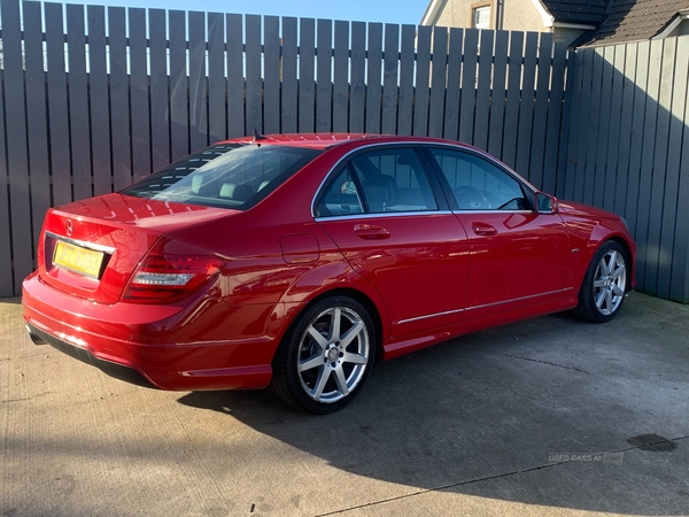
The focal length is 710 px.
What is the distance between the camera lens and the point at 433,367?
4.96 meters

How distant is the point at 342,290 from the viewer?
408cm

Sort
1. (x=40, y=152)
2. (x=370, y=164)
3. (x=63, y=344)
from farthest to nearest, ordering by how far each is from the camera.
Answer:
1. (x=40, y=152)
2. (x=370, y=164)
3. (x=63, y=344)

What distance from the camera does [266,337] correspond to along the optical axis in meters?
3.71

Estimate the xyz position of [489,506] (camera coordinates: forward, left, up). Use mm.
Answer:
(3201, -658, -1121)

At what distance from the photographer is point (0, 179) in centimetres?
648

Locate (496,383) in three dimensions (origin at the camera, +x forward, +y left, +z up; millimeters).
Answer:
(4676, -1006, -824)

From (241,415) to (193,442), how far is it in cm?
41

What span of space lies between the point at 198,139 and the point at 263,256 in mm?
3722

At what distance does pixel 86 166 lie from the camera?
6711 millimetres

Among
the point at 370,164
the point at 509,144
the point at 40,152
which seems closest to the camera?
the point at 370,164

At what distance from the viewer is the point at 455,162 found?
4965 millimetres

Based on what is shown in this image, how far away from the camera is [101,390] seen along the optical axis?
4.41 meters

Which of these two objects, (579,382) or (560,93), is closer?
(579,382)

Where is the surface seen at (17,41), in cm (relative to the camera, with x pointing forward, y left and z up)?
(632, 292, 193)

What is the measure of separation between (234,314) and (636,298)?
5.06m

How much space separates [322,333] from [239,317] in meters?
0.64

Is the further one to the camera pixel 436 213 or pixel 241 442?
pixel 436 213

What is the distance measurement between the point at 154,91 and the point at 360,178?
10.9 ft

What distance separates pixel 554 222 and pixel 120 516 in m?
3.78

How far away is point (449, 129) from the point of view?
26.3 feet

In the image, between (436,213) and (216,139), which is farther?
(216,139)

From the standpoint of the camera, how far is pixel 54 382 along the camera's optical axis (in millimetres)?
4547
